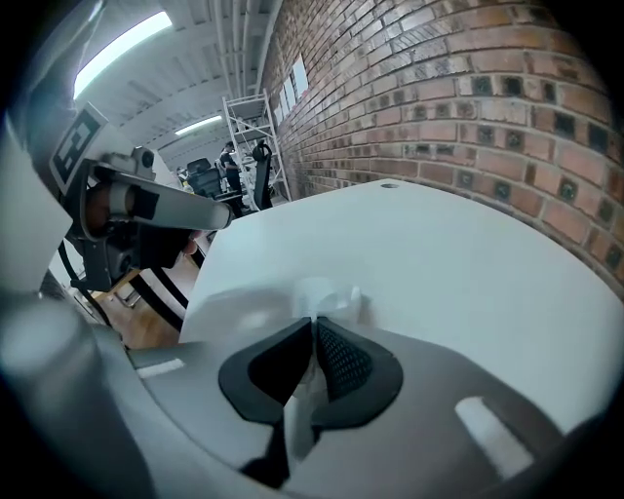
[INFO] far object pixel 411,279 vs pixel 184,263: Pixel 184,263
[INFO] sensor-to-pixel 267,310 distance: 13.3 cm
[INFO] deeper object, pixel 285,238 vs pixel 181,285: Pixel 181,285
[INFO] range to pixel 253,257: 21.2 cm
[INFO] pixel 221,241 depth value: 28.1 cm
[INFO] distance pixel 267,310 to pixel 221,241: 22.2 cm
